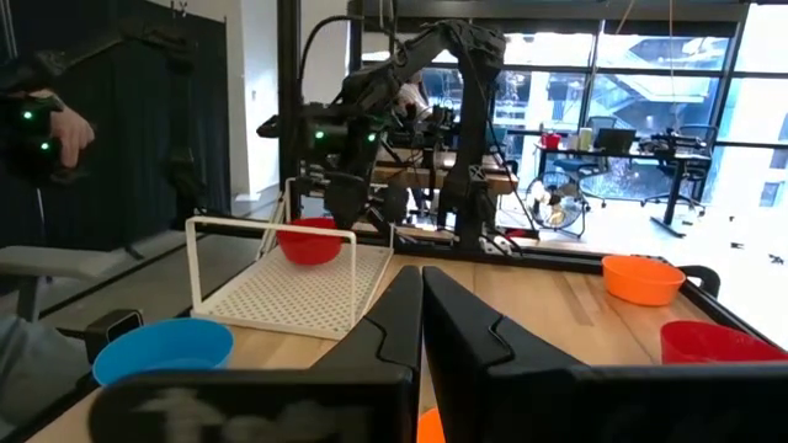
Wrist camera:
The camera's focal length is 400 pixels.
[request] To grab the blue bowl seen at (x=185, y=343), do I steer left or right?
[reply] Left for the blue bowl seen at (x=185, y=343).
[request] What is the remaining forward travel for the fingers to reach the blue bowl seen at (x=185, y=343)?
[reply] Approx. 26.0 cm.
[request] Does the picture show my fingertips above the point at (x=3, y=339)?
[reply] Yes.
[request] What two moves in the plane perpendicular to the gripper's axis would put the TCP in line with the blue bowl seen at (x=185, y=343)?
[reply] It's 23.4 cm to the left and 22.2 cm down in the gripper's frame.
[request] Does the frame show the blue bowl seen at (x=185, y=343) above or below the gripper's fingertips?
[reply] The blue bowl seen at (x=185, y=343) appears below the gripper's fingertips in the frame.
